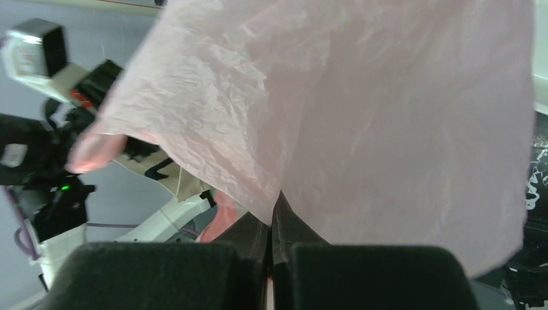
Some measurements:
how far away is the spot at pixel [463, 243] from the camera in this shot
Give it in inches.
It's about 9.4 inches away.
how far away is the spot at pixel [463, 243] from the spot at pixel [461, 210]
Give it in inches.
About 1.1 inches, straight-line.
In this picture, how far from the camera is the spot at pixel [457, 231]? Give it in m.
Roughly 0.239 metres from the viewpoint.
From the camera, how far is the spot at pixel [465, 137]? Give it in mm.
Around 235 millimetres.
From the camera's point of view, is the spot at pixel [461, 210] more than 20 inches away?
Nope.
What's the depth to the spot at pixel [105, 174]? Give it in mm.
Approximately 767 millimetres.
